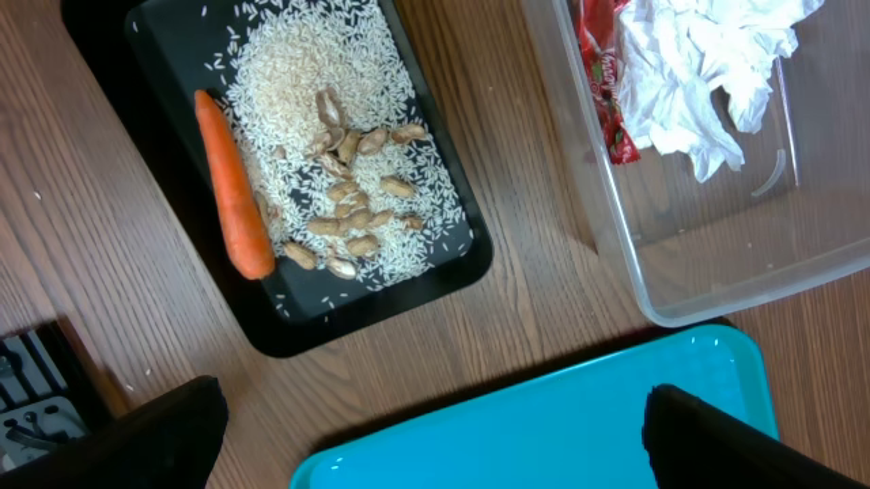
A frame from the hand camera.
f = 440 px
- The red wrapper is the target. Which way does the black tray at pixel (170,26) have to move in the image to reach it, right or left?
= right
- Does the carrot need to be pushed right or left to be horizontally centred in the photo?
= right
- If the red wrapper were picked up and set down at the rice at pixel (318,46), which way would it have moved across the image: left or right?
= left
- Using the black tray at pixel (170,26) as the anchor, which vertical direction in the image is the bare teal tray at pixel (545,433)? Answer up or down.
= down
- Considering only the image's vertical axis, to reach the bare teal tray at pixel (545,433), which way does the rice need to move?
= down
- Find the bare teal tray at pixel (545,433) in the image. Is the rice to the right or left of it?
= left
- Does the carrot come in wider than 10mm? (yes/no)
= yes
